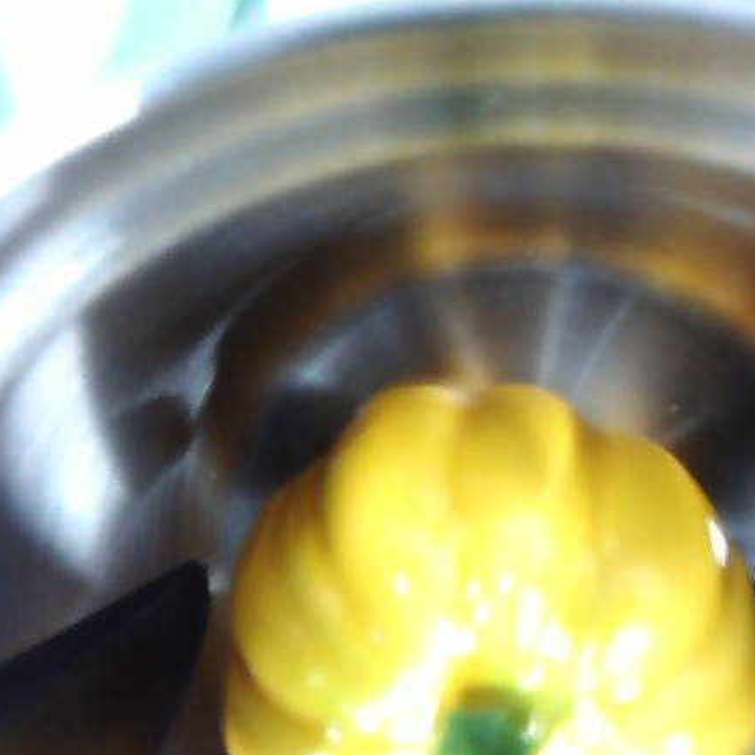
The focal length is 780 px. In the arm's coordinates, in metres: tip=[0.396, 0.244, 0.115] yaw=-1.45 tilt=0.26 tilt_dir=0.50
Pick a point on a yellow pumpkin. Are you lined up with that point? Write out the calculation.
Yellow pumpkin: pixel (502, 571)
Going straight down, the gripper lands at: (487, 585)
Error right in the image ≈ 0.005 m
Error up in the image ≈ 0.014 m
Image right, in the arm's axes = (cos(yaw), sin(yaw)) = (cos(-1.45), sin(-1.45)) = (0.121, -0.993)
Image up, in the arm's axes = (-sin(yaw), cos(yaw)) = (0.993, 0.121)
Move = error right × image right + error up × image up = 0.005 × (0.121, -0.993) + 0.014 × (0.993, 0.121) = (0.015, -0.003) m
Goal = tip + move = (0.396, 0.244) + (0.015, -0.003) = (0.411, 0.241) m
Length of the move = √(0.015² + (-0.003)²) = 0.015 m
Lined up (within 0.02 m)? 0.015 < 0.02, so yes
